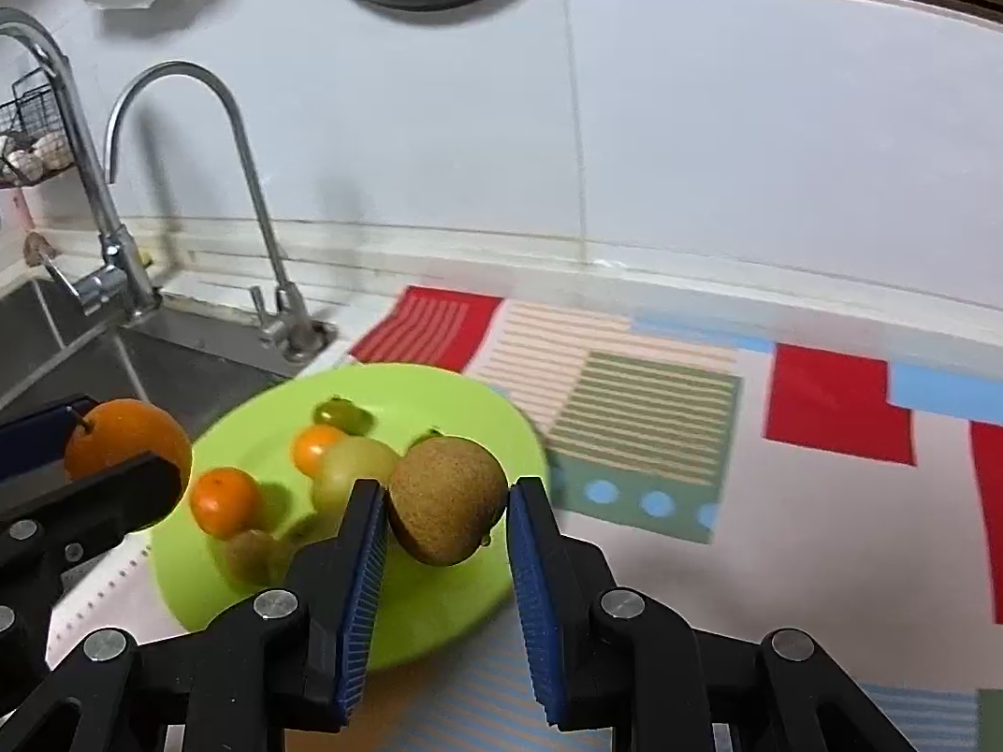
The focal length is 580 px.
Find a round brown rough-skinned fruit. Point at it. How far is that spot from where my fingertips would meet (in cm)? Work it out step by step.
Where the fingertips would meet: at (451, 498), depth ~ 12.9 cm
Round brown rough-skinned fruit: at (448, 506), depth ~ 11.2 cm
Ahead = object depth - fingertip depth = 11.2 - 12.9 = -1.7 cm
Right of the fingertips ~ -0.1 cm
Down from the fingertips ~ -0.3 cm
Total distance = sqrt(ahead**2 + right**2 + down**2) = sqrt((-1.7)**2 + (-0.1)**2 + (-0.3)**2) = 1.7 cm
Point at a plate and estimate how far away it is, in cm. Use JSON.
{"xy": [467, 595], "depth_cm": 23.5}
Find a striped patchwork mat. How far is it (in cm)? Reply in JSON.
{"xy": [860, 445], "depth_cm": 27.5}
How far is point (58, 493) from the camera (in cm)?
11.3
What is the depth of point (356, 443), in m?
0.282
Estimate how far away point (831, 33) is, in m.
0.246
